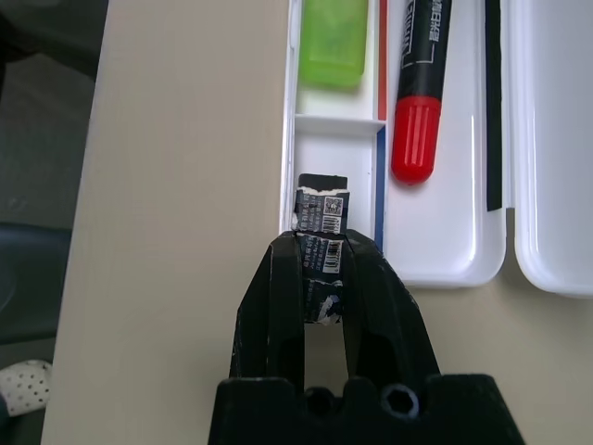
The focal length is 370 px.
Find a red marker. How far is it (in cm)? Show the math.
Pixel: (427, 16)
Opposite edges: (398, 89), (442, 93)
Span in pixels = √((442 − 398)² + (93 − 89)²) = 44 px
Real span ≈ 1.7 cm
Depth = focal length × real span ÷ span in pixels = 370 × 1.7 ÷ 44 = 14.3 cm
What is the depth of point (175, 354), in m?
0.139
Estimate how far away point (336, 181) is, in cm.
11.0
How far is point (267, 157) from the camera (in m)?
0.150
